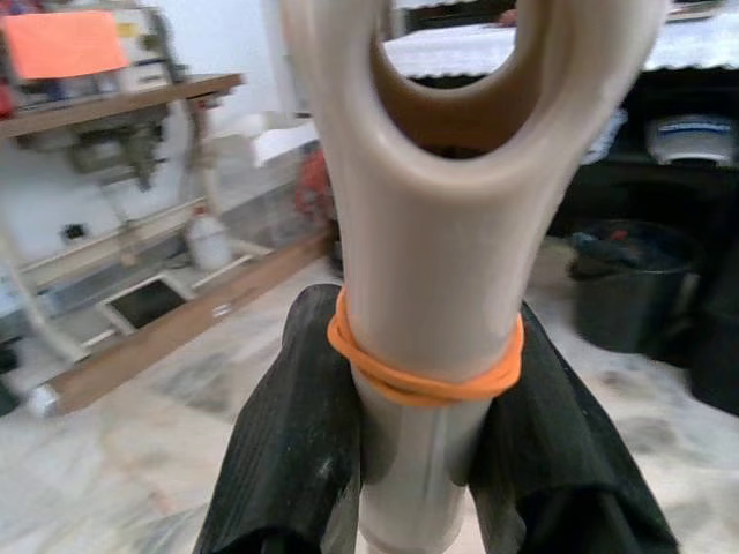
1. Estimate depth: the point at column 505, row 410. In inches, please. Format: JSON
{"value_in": 2.6}
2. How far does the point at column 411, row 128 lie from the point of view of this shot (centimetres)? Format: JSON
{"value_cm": 6.8}
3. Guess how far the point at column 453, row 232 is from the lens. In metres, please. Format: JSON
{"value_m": 0.058}
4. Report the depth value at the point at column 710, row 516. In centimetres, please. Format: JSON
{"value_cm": 84.7}
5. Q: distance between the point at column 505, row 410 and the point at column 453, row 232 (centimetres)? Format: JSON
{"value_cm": 2.7}
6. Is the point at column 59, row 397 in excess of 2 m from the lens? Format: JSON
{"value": false}
